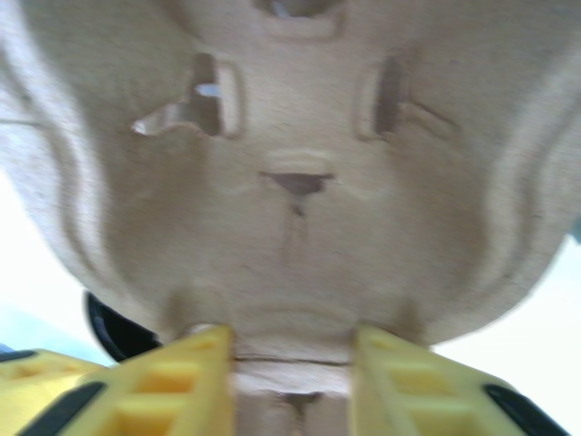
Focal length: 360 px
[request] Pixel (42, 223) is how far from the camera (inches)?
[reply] about 3 inches
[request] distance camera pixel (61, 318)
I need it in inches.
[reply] about 11 inches
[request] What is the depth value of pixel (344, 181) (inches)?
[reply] about 4 inches
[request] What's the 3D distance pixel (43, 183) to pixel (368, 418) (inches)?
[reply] about 3 inches
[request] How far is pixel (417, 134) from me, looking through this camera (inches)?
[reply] about 3 inches
